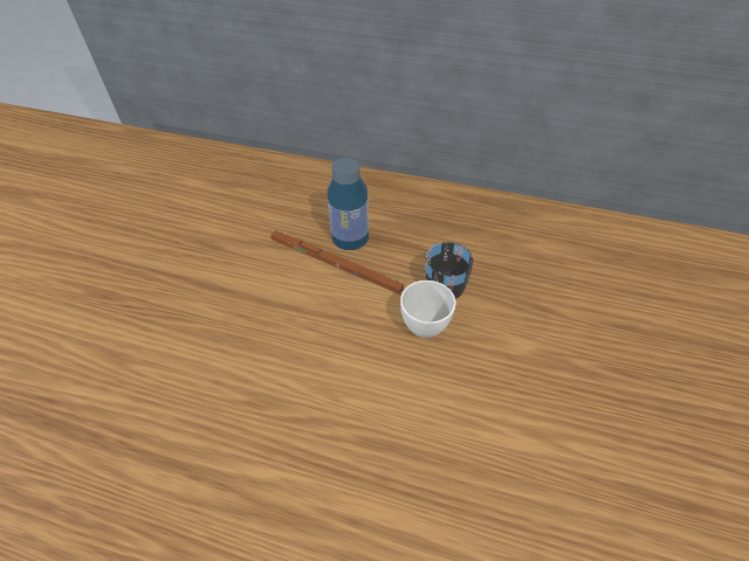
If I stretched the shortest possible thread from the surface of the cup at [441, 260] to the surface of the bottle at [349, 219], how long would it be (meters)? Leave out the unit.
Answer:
0.088
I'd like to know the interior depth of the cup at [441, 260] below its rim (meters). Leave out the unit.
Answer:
0.043
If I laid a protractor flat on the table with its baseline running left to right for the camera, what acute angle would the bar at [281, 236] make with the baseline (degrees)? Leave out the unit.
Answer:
30
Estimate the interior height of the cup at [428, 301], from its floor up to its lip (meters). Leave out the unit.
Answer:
0.037
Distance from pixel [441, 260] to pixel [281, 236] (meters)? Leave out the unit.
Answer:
0.195
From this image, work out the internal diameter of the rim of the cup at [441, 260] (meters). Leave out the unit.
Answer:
0.047
